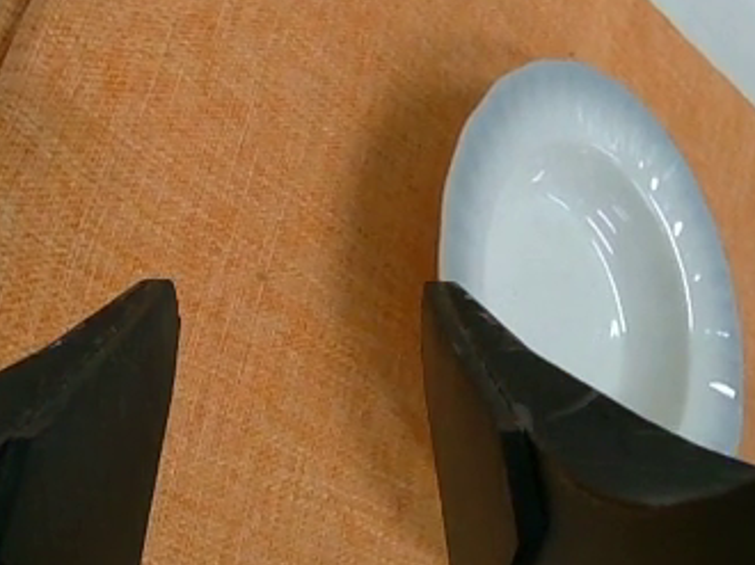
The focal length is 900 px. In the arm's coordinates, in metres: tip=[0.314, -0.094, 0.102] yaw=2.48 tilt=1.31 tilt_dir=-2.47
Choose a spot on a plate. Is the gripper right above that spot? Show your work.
Plate: at (595, 248)
Where the gripper would land: (73, 365)
Gap right in the picture ≈ 0.210 m
Gap up in the picture ≈ 0.065 m
Picture right, in the arm's axes = (cos(yaw), sin(yaw)) = (cos(2.48), sin(2.48)) = (-0.789, 0.614)
Picture up, in the arm's axes = (-sin(yaw), cos(yaw)) = (-0.614, -0.789)
Move = gap right × picture right + gap up × picture up = 0.210 × (-0.789, 0.614) + 0.065 × (-0.614, -0.789) = (-0.206, 0.078) m
Target = tip + move = (0.314, -0.094) + (-0.206, 0.078) = (0.108, -0.016) m
Length of the move = √((-0.206)² + 0.078²) = 0.220 m
Lined up (within 0.02 m)? 0.220 ≥ 0.02, so no
